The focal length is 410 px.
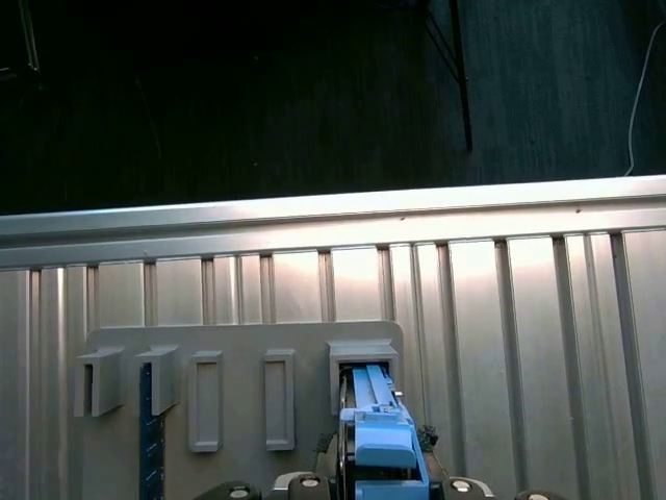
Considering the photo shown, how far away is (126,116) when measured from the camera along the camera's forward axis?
1.115 meters

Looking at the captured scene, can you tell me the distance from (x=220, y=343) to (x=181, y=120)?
1.005 meters

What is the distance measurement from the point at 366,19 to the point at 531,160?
59.4cm

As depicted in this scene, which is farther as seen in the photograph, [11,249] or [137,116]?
[137,116]

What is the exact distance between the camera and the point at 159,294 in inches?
10.82

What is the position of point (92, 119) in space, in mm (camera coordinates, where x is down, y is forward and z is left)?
(-371, 1117, 660)

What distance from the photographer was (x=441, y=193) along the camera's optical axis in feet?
0.922

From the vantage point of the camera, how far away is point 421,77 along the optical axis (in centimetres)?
111.8

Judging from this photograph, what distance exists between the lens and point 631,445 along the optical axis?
26.7 cm

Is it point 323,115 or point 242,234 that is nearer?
point 242,234

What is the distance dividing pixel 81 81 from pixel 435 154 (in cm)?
99.0

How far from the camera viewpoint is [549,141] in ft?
3.607

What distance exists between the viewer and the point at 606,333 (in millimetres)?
274

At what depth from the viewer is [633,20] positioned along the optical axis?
1.142 m

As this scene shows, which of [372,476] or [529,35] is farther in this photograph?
[529,35]

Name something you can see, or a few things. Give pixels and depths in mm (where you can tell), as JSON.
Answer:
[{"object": "thin black cable", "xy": [464, 98]}, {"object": "dark carpet floor", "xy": [259, 94], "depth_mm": 1115}, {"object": "thin disk", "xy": [346, 452], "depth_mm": 105}]

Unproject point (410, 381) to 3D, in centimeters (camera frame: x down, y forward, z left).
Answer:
(8.4, 27.1, -5.1)

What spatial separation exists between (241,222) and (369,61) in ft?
3.269
